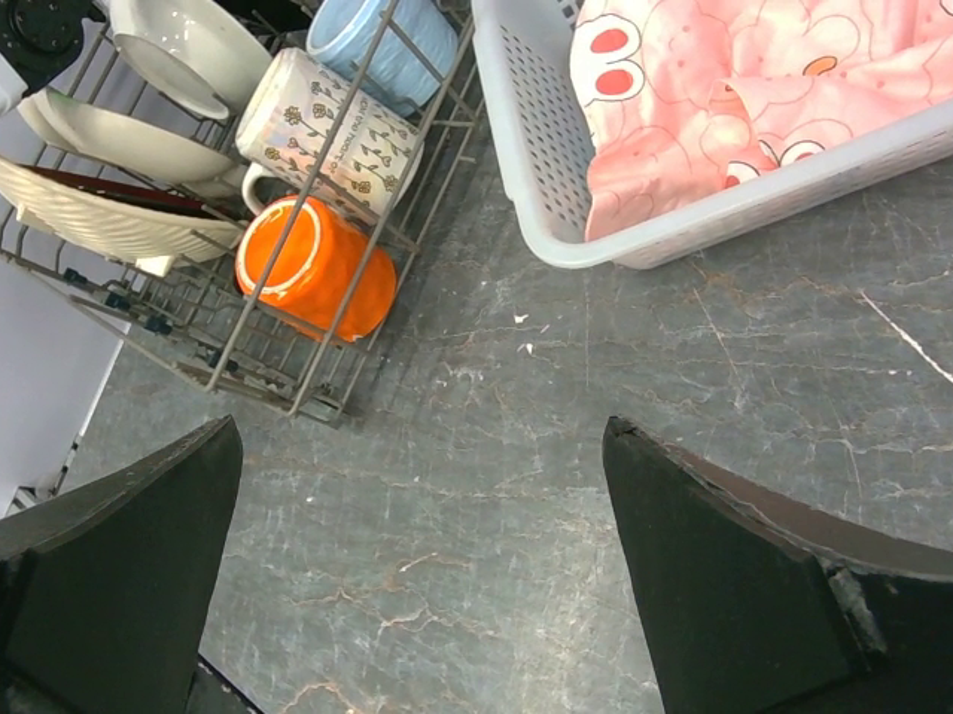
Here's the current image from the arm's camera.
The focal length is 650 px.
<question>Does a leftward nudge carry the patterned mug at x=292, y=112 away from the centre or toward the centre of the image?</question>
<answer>away from the centre</answer>
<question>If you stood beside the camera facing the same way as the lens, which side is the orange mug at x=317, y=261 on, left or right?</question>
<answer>left</answer>
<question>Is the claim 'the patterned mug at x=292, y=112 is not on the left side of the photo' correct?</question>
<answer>no</answer>
